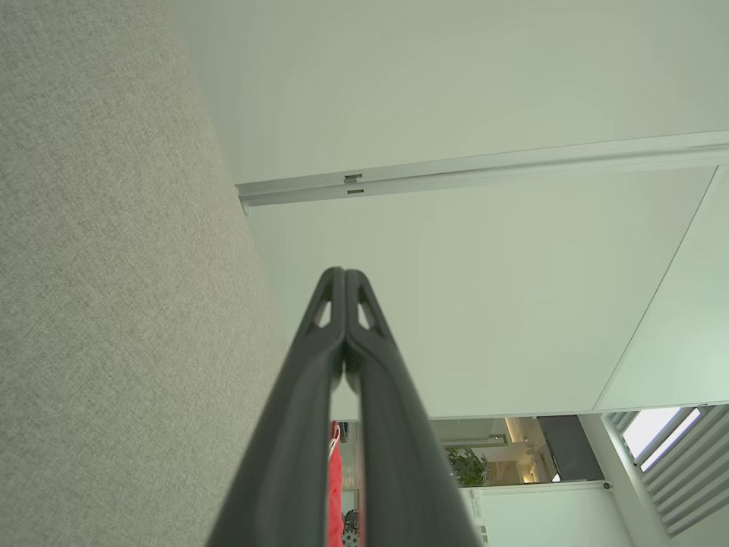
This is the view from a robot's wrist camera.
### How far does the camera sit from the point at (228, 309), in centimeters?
32.0 cm.

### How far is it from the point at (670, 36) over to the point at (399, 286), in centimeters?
64.2 cm.

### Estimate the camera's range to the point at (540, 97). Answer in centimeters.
64.1 cm.

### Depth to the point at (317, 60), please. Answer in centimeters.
59.0 cm.

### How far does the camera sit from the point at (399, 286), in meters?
0.887 m.

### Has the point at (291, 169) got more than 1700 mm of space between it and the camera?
No.

